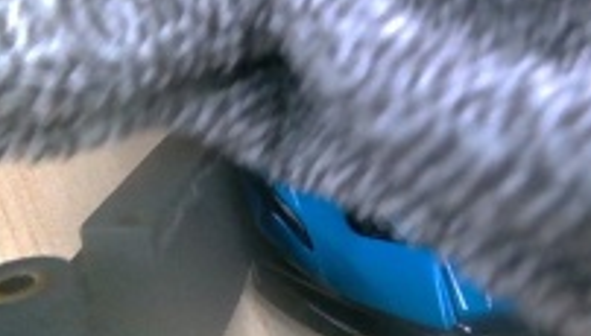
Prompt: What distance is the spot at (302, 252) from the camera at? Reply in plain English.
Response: From the lens, the spot at (302, 252) is about 8.7 cm away.

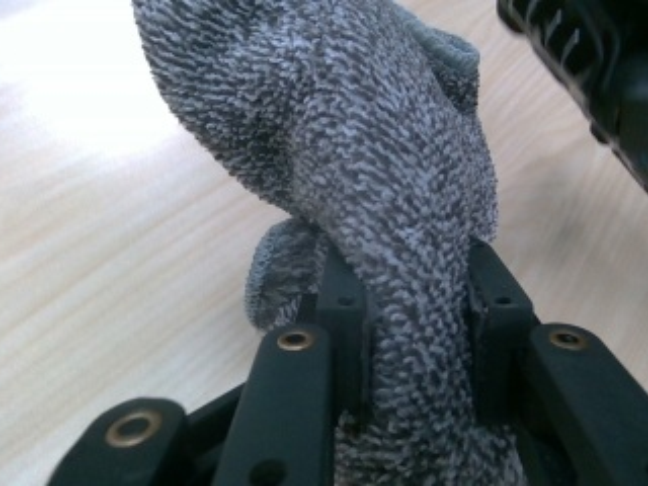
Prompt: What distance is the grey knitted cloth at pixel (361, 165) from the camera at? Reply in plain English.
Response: From the lens, the grey knitted cloth at pixel (361, 165) is about 7.4 cm away.

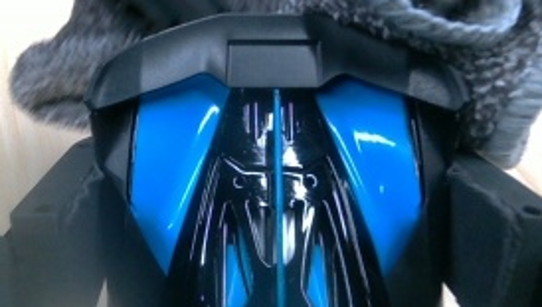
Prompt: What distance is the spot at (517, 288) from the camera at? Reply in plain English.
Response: From the lens, the spot at (517, 288) is about 6.8 cm away.

